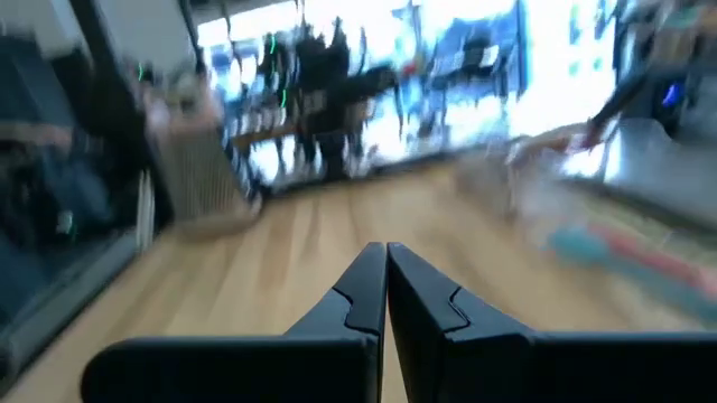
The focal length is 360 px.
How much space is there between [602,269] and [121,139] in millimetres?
798

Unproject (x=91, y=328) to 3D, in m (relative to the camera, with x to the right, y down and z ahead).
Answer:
(-0.315, 0.152, 0.427)

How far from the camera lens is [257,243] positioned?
0.562 metres

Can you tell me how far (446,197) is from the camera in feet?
1.947

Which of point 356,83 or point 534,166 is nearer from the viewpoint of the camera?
point 534,166

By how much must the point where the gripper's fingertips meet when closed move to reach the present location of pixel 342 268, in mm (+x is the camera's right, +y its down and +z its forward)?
(-30, 65, 340)

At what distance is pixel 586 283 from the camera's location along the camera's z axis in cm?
34.3

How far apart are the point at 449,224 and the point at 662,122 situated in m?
3.436

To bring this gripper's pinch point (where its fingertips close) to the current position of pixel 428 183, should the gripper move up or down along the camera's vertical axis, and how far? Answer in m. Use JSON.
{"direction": "up", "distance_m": 0.050}

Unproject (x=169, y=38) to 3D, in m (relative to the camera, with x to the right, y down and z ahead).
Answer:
(-1.093, -0.940, 2.104)

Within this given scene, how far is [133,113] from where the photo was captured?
2.232 feet

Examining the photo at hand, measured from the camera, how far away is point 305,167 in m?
0.789

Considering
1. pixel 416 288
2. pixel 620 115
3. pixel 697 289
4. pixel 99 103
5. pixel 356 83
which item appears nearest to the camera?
pixel 416 288

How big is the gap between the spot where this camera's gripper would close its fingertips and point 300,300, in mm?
317

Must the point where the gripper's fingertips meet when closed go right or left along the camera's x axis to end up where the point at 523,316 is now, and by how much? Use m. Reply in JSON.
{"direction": "right", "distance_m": 0.135}

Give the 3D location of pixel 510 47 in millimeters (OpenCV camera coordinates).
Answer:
(1652, -1658, 3939)

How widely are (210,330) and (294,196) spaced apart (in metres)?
0.385

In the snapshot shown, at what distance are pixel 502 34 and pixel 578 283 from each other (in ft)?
13.873

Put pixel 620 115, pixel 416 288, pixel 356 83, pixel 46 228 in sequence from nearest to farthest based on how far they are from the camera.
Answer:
pixel 416 288 → pixel 620 115 → pixel 356 83 → pixel 46 228

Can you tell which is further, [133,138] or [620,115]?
[133,138]

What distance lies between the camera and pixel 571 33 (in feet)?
12.338

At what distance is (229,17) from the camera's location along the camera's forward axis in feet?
7.104

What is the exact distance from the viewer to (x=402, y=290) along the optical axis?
0.085 m

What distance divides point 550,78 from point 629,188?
411.0 cm

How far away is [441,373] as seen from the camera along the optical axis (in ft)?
0.206

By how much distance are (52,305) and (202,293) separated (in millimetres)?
237
